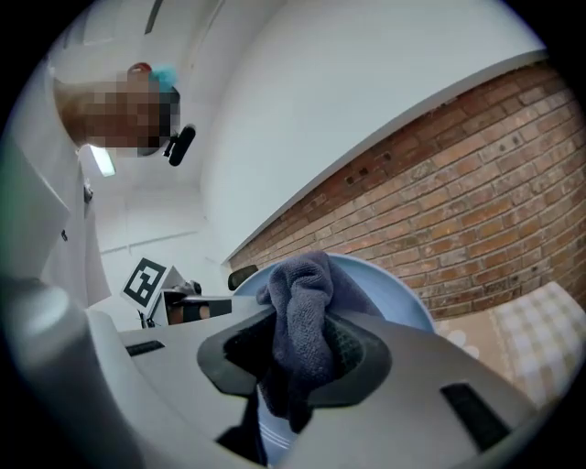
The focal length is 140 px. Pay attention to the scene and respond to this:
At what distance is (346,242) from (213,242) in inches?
101.70

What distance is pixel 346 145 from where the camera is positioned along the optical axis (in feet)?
1.487

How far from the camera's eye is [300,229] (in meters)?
0.929

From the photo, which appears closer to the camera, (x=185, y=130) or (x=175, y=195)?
(x=185, y=130)

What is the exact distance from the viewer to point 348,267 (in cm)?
15.3

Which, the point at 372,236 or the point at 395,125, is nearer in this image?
the point at 395,125

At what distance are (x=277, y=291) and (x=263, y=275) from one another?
0.081 meters

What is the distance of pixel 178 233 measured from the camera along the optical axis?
2260mm

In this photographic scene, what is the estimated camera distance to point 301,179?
64.5 centimetres

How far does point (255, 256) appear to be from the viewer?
1545mm

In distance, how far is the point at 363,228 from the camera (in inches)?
24.30

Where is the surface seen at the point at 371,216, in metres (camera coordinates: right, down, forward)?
(0.347, -0.083, 0.581)

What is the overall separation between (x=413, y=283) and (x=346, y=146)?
636 millimetres

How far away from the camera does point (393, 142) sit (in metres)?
0.437

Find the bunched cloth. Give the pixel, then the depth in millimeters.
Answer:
(299, 334), 77 millimeters

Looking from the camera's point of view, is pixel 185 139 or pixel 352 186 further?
pixel 352 186

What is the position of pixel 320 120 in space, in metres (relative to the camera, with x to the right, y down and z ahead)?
(0.108, -0.492, 0.492)

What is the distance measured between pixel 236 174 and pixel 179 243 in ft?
7.051

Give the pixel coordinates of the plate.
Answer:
(393, 299)
